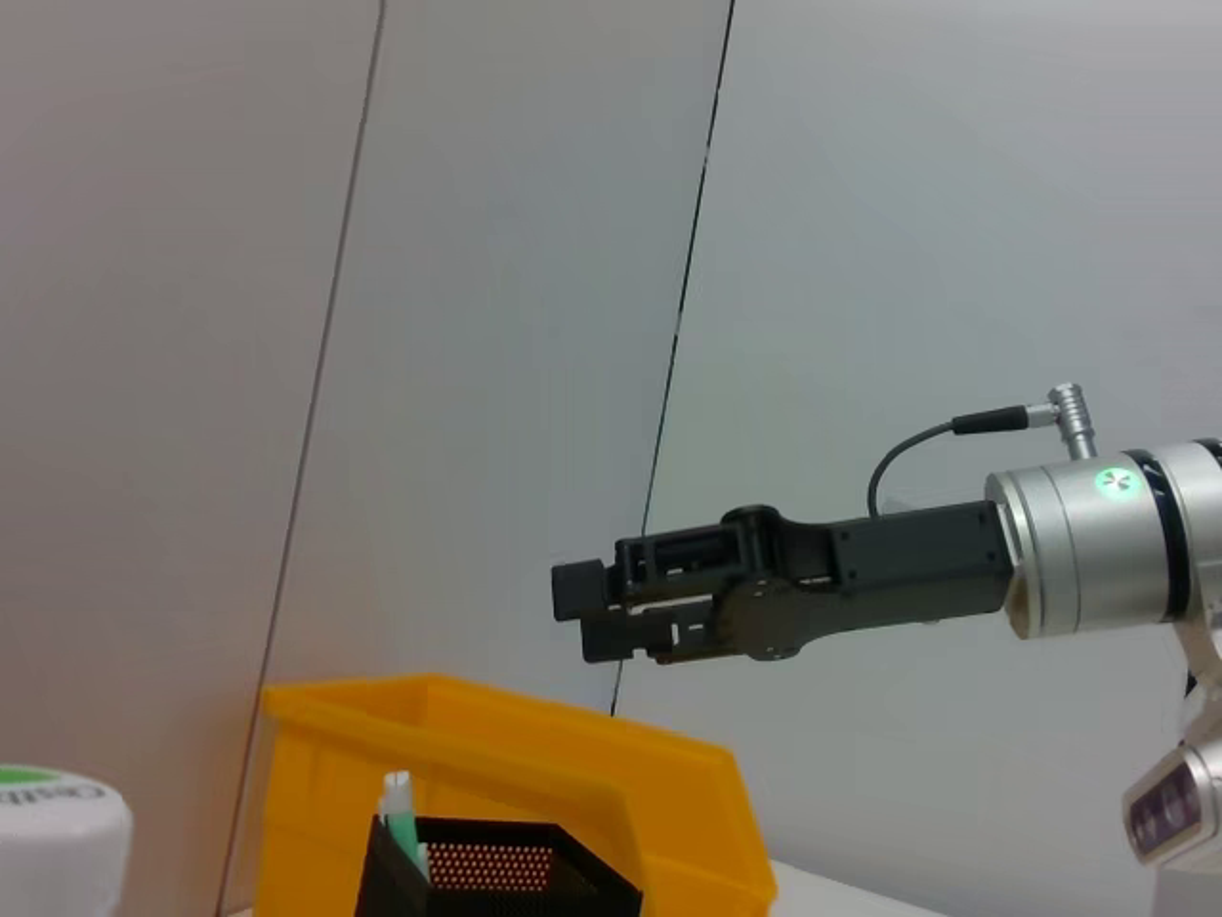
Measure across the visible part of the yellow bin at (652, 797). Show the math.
Real span ≈ 22.8 cm
Edges: (268, 796), (747, 796)
Apparent span = 747 - 268 = 479 px
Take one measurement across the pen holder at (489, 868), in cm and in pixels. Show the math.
Real span ≈ 8.2 cm
Edges: (365, 867), (610, 867)
Apparent span = 610 - 365 = 245 px
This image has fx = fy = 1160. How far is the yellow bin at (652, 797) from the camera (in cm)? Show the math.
Depth = focal length · real span / apparent span = 1160 · 22.8 / 479 = 55.2 cm
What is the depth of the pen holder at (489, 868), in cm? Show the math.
Depth = focal length · real span / apparent span = 1160 · 8.2 / 245 = 38.8 cm
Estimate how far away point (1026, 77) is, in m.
0.879
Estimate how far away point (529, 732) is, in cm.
62.3
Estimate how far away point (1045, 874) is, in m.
0.813
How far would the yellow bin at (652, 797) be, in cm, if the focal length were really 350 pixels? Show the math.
Depth = focal length · real span / apparent span = 350 · 22.8 / 479 = 16.7 cm
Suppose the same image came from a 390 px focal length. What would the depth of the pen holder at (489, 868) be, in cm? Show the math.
Depth = focal length · real span / apparent span = 390 · 8.2 / 245 = 13.1 cm
